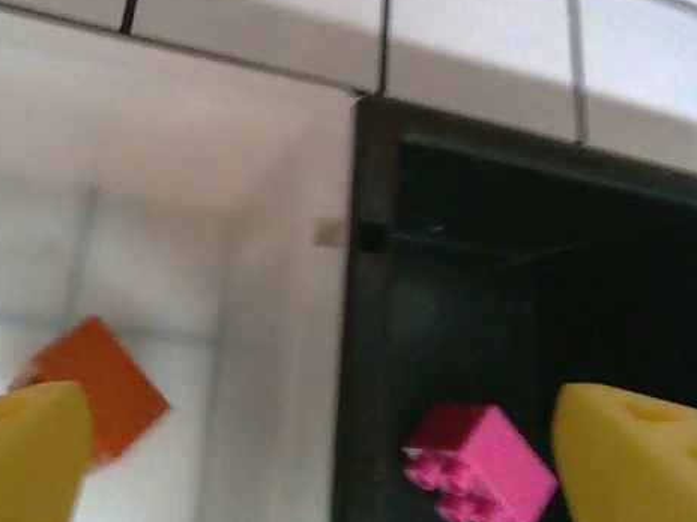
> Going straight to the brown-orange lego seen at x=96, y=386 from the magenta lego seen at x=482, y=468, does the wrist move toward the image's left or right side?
Left
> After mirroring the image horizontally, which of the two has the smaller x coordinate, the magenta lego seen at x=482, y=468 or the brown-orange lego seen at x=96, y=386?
The magenta lego
